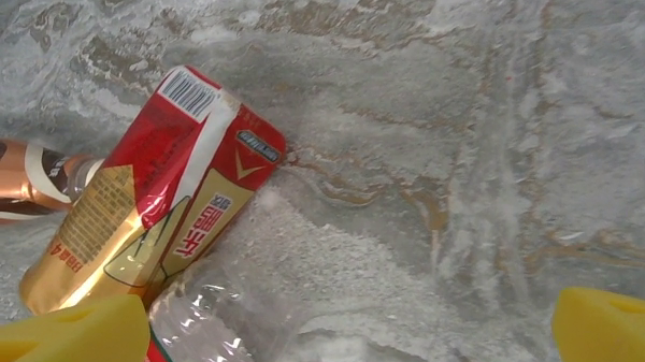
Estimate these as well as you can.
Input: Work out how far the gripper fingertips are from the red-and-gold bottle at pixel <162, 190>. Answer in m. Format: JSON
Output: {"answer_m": 0.135}
